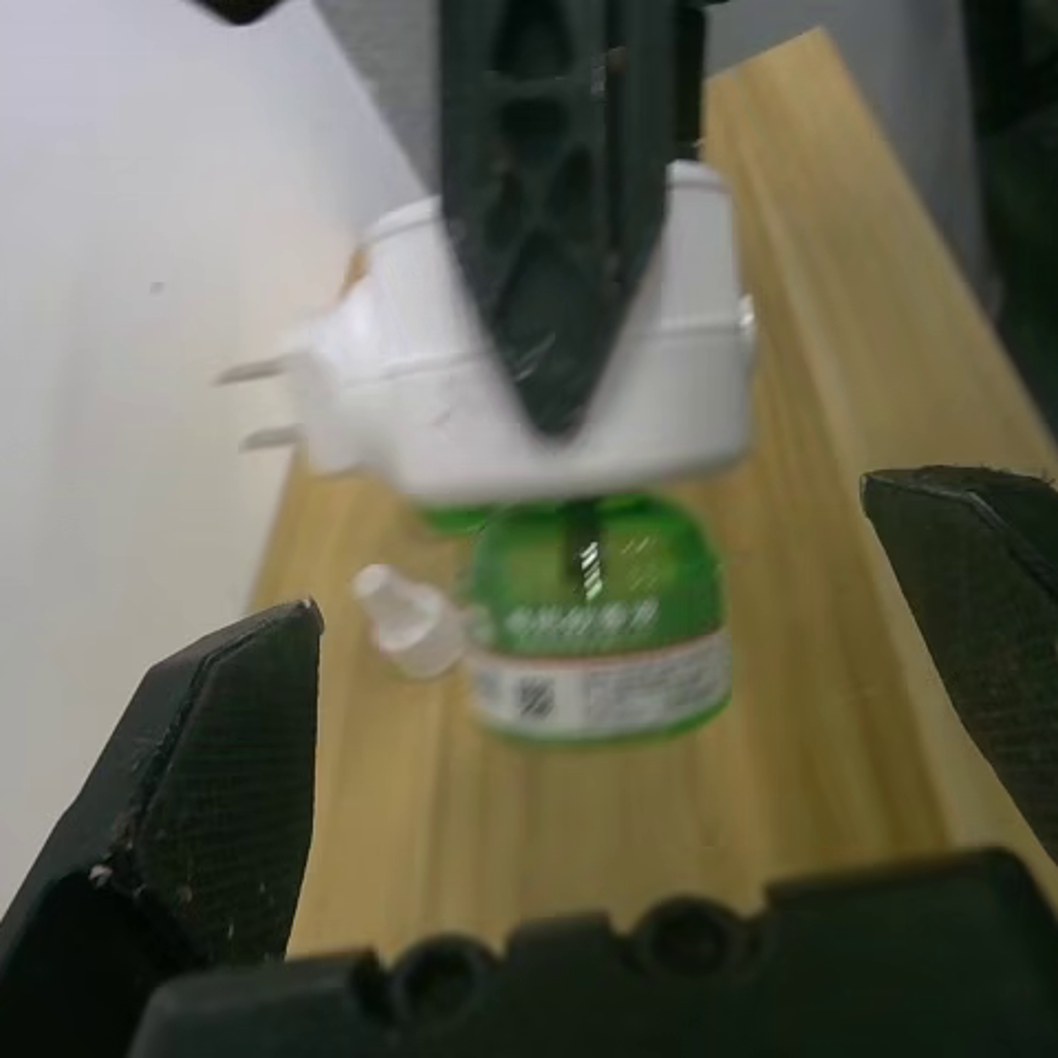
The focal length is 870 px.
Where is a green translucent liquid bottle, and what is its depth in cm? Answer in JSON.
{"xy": [600, 644], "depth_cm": 11.9}
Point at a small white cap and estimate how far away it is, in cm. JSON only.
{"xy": [419, 633], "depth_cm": 30.0}
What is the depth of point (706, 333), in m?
0.105
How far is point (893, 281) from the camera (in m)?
0.294
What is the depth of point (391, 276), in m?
0.104
